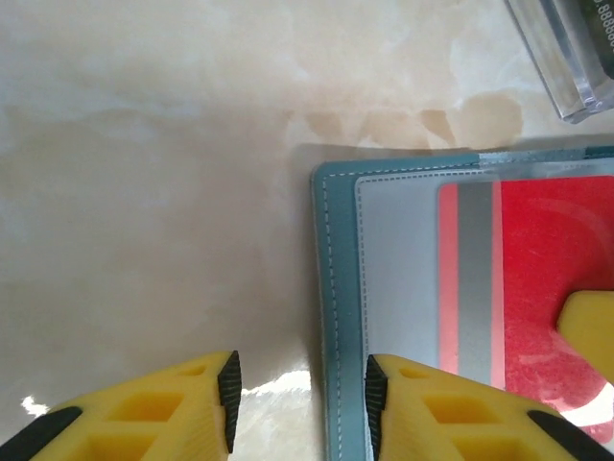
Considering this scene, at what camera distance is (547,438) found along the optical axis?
2.22 inches

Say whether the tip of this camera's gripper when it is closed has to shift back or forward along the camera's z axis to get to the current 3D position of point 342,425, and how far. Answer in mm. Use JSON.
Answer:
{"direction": "forward", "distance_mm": 21}

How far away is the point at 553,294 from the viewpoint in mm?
121

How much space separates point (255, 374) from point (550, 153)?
11.3 centimetres

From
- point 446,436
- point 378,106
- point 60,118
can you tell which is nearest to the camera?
point 446,436

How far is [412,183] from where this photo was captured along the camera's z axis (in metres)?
0.11

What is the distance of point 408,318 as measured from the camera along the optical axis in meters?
0.12

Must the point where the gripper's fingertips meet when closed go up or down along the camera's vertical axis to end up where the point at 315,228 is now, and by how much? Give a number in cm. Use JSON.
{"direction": "up", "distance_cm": 3.6}

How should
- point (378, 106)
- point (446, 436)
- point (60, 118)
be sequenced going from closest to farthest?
point (446, 436) < point (60, 118) < point (378, 106)

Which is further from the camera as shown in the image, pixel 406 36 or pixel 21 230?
pixel 406 36

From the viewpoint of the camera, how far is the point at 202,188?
0.318 ft

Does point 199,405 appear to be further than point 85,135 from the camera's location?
No

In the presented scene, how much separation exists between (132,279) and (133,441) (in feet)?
0.14

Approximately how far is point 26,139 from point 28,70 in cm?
1.5

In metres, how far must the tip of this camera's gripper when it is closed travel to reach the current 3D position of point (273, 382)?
0.02

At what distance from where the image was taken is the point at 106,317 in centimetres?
9.3

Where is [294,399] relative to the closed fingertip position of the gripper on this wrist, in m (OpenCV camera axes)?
(-0.003, 0.015, 0.018)

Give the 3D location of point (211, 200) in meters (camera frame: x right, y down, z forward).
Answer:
(-0.023, -0.009, 0.098)

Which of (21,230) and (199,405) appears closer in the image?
(199,405)

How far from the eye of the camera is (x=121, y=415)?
0.07 m

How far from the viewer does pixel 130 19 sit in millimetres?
87

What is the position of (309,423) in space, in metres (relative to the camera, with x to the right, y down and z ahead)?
(0.003, 0.057, 0.114)

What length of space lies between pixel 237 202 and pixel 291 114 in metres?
0.03

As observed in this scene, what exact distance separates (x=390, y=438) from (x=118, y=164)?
86 mm

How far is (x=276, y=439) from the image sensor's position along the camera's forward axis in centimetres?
11.1

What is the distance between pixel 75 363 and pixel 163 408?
0.117 feet

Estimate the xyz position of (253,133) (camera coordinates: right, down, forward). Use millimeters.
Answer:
(-12, -26, 99)
